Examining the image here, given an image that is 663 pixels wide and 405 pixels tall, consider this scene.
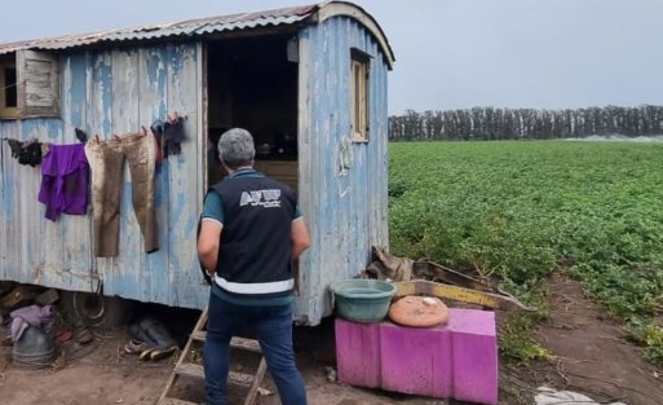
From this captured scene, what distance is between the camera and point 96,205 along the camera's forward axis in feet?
17.7

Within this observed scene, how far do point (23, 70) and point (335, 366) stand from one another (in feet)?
14.1

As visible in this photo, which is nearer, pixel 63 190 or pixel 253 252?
pixel 253 252

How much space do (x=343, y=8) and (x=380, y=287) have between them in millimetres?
2709

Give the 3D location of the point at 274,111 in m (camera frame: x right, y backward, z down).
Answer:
(-0.94, -8.72, -1.51)

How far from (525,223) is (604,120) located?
207 feet

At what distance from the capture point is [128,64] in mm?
5289

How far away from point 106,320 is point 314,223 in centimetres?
290

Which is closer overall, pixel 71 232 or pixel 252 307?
pixel 252 307

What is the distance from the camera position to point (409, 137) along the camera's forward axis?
210 ft

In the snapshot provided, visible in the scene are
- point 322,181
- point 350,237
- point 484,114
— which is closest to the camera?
point 322,181

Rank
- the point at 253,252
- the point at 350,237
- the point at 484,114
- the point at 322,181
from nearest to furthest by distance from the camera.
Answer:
1. the point at 253,252
2. the point at 322,181
3. the point at 350,237
4. the point at 484,114

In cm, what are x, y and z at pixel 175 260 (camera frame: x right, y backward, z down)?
(-153, -522, 56)

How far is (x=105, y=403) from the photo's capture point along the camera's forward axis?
463 centimetres

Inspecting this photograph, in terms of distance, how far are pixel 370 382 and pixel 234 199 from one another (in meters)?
2.29

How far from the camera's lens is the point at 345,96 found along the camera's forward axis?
521 centimetres

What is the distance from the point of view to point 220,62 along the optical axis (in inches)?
319

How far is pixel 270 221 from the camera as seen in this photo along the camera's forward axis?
3.44 meters

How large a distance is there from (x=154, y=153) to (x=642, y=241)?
25.5 feet

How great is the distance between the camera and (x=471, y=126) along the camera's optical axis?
64523 mm

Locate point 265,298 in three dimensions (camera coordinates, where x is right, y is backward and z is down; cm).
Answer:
(-42, -342, 61)

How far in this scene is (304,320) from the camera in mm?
4821

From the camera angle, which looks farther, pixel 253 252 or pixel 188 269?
pixel 188 269
